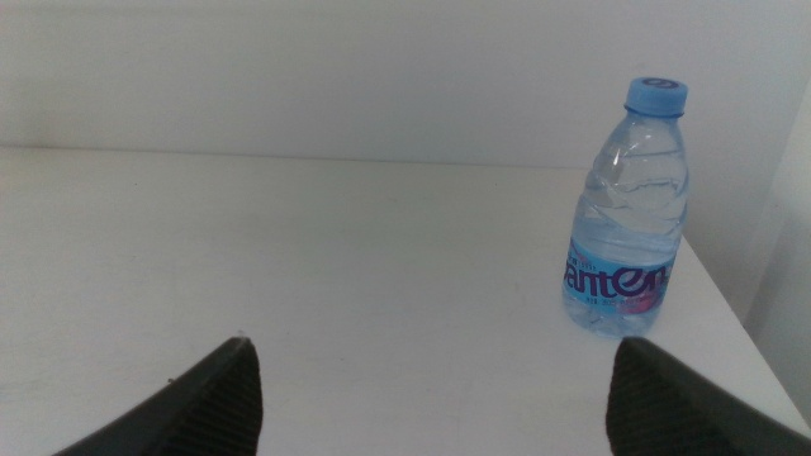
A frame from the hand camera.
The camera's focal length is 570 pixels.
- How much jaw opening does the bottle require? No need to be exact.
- ~6cm
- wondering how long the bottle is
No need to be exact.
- ~16cm
